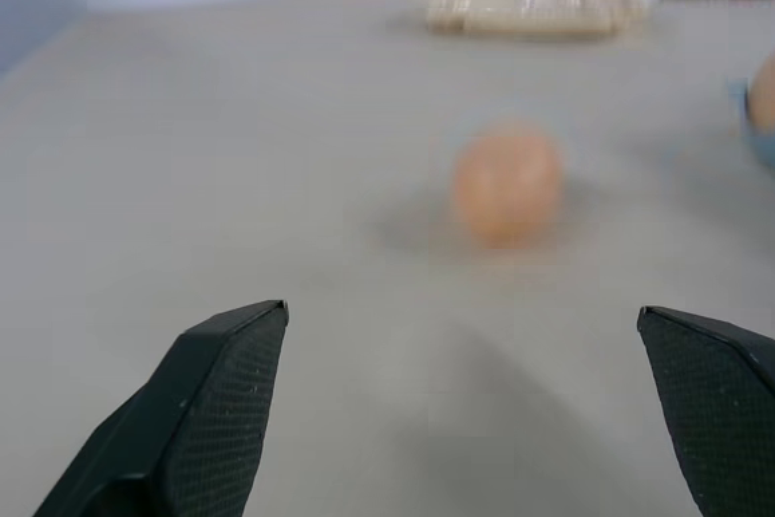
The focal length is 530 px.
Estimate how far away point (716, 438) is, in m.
0.076
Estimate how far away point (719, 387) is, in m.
0.075
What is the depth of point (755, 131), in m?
0.223
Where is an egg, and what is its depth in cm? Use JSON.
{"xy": [506, 185], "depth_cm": 18.2}
